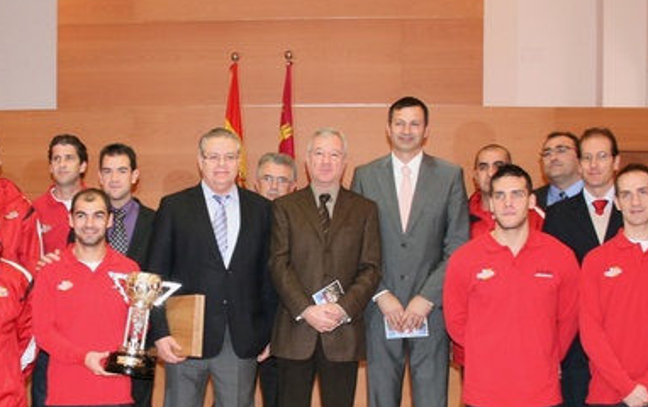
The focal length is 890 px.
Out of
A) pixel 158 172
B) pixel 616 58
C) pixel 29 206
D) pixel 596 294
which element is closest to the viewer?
pixel 596 294

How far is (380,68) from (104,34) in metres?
2.11

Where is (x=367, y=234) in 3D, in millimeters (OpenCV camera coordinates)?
(174, 130, 3685)

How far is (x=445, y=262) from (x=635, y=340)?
845mm

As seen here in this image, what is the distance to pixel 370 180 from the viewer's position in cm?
392

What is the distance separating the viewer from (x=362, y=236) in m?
3.68

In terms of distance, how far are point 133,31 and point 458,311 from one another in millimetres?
4237

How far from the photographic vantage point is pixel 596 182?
154 inches

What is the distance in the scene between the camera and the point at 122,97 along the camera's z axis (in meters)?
6.73

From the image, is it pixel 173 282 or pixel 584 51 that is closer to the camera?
pixel 173 282

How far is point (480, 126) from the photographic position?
21.0 feet

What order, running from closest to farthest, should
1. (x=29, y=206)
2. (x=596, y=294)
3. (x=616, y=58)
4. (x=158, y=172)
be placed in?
(x=596, y=294) < (x=29, y=206) < (x=158, y=172) < (x=616, y=58)

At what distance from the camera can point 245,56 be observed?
668 centimetres

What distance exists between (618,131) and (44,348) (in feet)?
15.3

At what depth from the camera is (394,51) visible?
264 inches

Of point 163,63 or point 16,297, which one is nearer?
point 16,297

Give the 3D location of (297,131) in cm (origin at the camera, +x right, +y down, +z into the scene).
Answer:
(-20, -52, 654)

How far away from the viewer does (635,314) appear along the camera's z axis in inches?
129

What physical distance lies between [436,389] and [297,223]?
2.99 ft

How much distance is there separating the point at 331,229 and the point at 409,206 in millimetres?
410

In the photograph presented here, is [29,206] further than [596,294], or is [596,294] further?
[29,206]

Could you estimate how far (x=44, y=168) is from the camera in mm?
6381

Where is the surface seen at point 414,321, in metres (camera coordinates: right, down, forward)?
(0.37, 0.48, 3.68)
